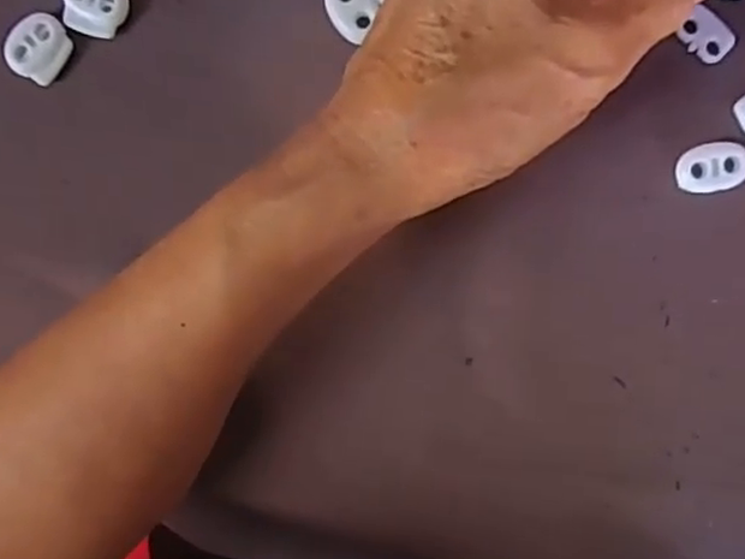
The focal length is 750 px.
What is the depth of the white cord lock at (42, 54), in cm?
25.4
